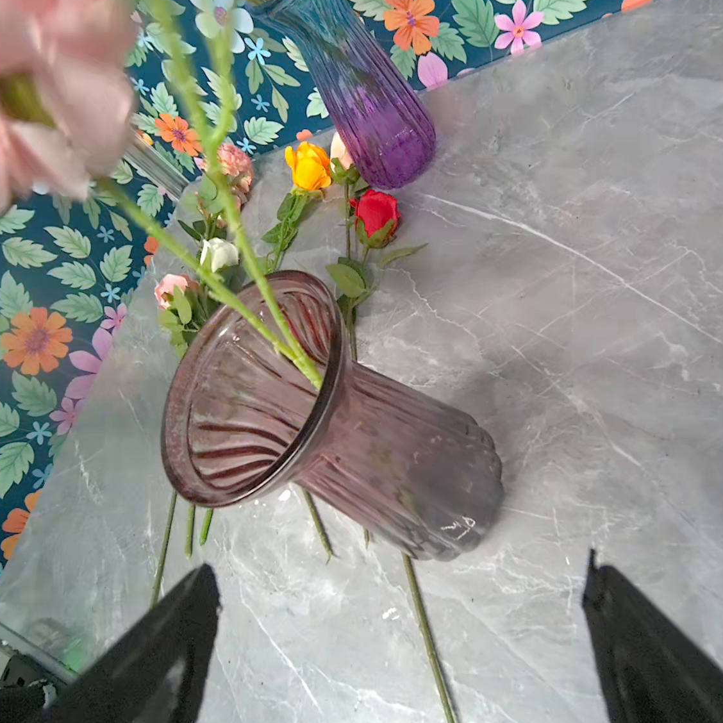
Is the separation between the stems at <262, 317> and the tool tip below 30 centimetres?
Yes.

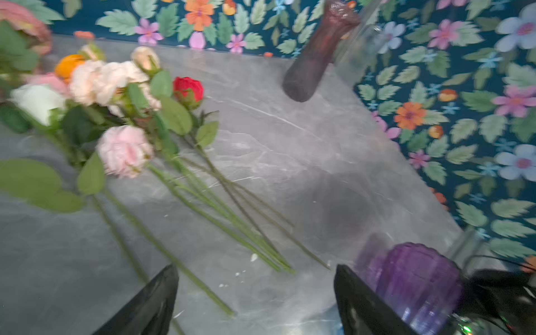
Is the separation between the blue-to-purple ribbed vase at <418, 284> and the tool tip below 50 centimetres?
Yes.

